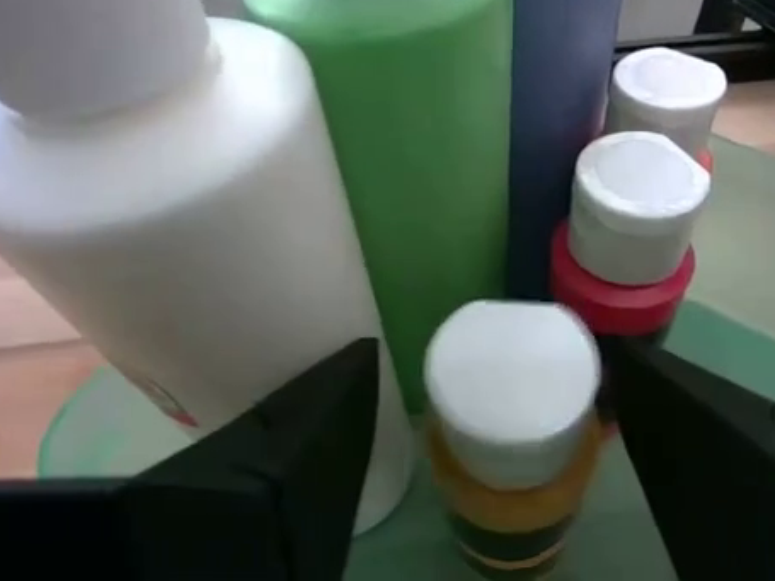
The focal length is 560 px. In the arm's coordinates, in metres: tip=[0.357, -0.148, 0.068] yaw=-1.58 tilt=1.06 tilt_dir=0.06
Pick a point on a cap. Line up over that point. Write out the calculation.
Cap: at (80, 38)
Where the gripper would land: (509, 365)
Error right in the picture ≈ -0.037 m
Error up in the picture ≈ -0.006 m (as if seen from straight overhead; perspective puts the point's pixel above the landing spot)
Picture right, in the arm's axes = (cos(yaw), sin(yaw)) = (cos(-1.58), sin(-1.58)) = (-0.009, -1.000)
Picture up, in the arm's axes = (-sin(yaw), cos(yaw)) = (1.000, -0.009)
Move = error right · picture right + error up · picture up = -0.037 · (-0.009, -1.000) + (-0.006) · (1.000, -0.009) = (-0.006, 0.037) m
New position = tip + move = (0.357, -0.148) + (-0.006, 0.037) = (0.351, -0.111) m
Distance to move = √((-0.006)² + 0.037²) = 0.037 m
Lined up to begin with (within 0.02 m)? 0.037 ≥ 0.02, so no
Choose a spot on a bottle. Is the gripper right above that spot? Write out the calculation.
Bottle: at (138, 174)
Where the gripper would land: (509, 365)
Error right in the picture ≈ -0.036 m
Error up in the picture ≈ -0.011 m (as if seen from straight overhead; perspective puts the point's pixel above the landing spot)
Picture right, in the arm's axes = (cos(yaw), sin(yaw)) = (cos(-1.58), sin(-1.58)) = (-0.009, -1.000)
Picture up, in the arm's axes = (-sin(yaw), cos(yaw)) = (1.000, -0.009)
Move = error right · picture right + error up · picture up = -0.036 · (-0.009, -1.000) + (-0.011) · (1.000, -0.009) = (-0.011, 0.036) m
New position = tip + move = (0.357, -0.148) + (-0.011, 0.036) = (0.346, -0.112) m
Distance to move = √((-0.011)² + 0.036²) = 0.038 m
Lined up (within 0.02 m)? 0.038 ≥ 0.02, so no
